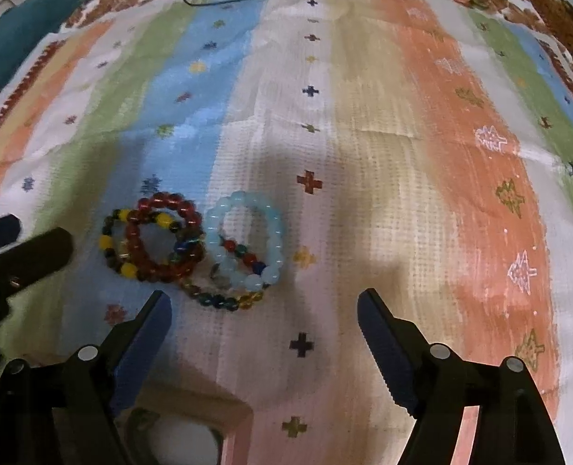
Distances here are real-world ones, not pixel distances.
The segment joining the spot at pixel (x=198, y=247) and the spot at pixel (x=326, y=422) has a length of 14.8 cm.
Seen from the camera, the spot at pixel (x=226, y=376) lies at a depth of 16.7 cm.
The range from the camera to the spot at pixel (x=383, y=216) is 19.9 cm.
